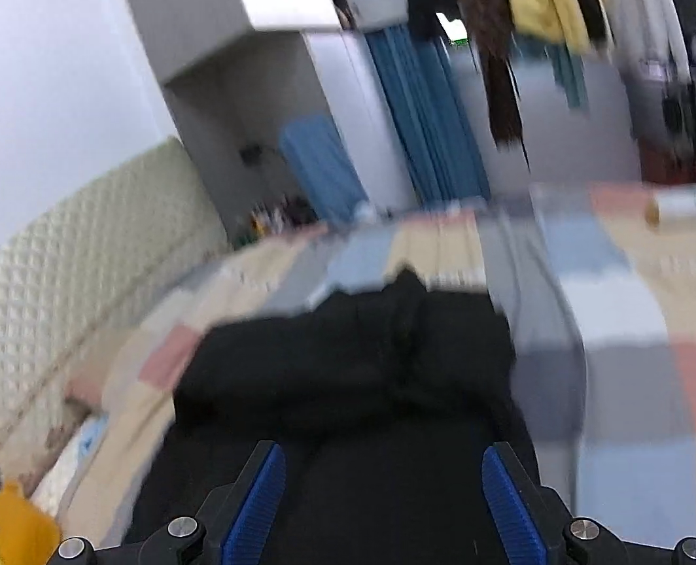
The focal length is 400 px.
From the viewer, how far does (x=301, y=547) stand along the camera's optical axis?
327mm

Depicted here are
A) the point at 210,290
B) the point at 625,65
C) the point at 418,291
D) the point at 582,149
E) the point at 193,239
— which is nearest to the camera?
the point at 418,291

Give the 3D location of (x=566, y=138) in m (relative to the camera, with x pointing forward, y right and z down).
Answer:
(1.950, 1.202, -0.864)

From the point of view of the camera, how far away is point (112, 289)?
3.401 ft

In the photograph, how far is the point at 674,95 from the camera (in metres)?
1.151

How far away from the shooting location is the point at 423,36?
5.225 feet

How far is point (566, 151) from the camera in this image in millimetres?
1988

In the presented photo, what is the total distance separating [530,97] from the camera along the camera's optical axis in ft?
6.232

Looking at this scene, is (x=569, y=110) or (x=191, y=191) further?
(x=569, y=110)

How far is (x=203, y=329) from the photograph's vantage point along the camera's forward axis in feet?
3.010

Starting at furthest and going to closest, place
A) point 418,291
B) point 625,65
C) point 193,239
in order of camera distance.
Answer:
point 625,65
point 193,239
point 418,291

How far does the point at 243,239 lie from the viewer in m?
1.630

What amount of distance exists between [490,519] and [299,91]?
158.9 centimetres

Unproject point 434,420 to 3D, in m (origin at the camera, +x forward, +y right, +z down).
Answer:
(0.426, 0.097, 0.154)

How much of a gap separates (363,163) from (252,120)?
524 millimetres

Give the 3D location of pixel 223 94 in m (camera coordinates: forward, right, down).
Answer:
(1.559, -0.543, -0.829)

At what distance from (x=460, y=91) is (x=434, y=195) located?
2.098 feet

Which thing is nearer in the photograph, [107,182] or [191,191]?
[107,182]

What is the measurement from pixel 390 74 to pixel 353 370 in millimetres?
2004

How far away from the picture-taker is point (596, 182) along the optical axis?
6.553 feet

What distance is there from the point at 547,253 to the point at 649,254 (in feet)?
0.680

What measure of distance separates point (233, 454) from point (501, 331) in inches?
15.39

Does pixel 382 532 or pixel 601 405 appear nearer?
pixel 382 532
